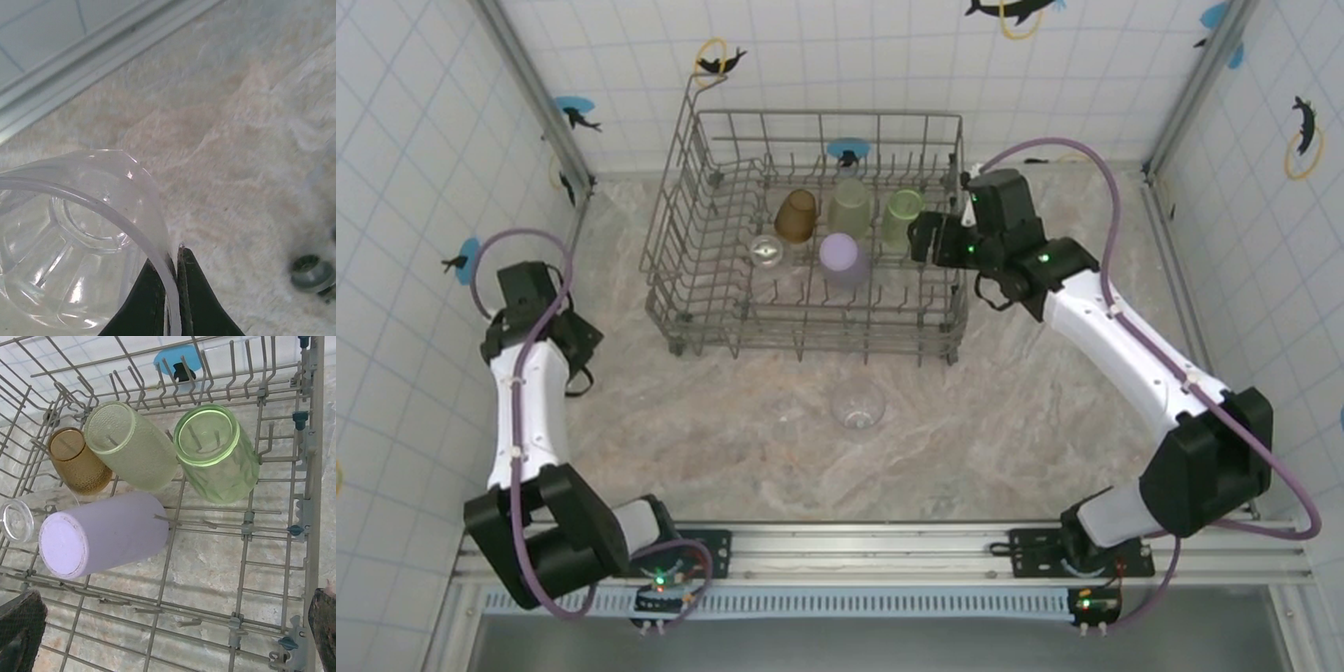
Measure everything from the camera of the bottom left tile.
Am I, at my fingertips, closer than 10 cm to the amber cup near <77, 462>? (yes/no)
No.
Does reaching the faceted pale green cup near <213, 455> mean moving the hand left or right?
Right.
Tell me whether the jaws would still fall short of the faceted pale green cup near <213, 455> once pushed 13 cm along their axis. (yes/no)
Yes.
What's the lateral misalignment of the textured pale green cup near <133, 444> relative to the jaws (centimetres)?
4 cm left.
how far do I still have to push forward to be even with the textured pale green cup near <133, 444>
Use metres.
0.20 m.
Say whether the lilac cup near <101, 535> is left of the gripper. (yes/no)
Yes.
